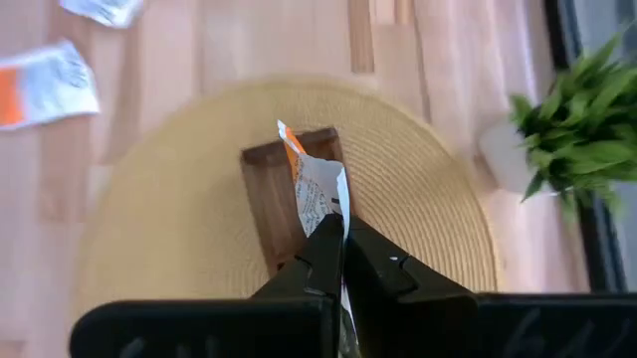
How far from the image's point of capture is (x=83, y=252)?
0.894ft

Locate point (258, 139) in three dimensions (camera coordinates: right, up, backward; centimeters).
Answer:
(-5.3, 3.3, -29.5)

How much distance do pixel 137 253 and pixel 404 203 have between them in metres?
0.24

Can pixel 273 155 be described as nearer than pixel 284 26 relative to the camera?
Yes

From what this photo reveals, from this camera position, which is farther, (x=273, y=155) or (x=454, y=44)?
(x=454, y=44)

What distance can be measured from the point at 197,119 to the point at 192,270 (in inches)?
5.26

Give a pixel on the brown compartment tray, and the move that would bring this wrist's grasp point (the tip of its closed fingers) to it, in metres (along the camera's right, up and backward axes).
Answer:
[284,215], offset (-0.037, -0.013, -0.150)

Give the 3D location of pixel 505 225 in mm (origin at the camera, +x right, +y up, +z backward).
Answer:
(175, -46, -300)

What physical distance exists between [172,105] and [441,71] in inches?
10.17

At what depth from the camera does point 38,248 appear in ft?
0.89

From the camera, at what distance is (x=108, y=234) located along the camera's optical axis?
27.6cm

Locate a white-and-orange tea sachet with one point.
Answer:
(314, 187)

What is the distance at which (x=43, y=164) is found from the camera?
11.06 inches

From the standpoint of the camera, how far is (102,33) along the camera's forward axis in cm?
30.1

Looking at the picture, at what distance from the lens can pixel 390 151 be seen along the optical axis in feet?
0.99

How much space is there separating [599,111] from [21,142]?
0.44 m

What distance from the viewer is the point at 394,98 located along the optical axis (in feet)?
1.02

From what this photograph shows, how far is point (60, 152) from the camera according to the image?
28.3 cm
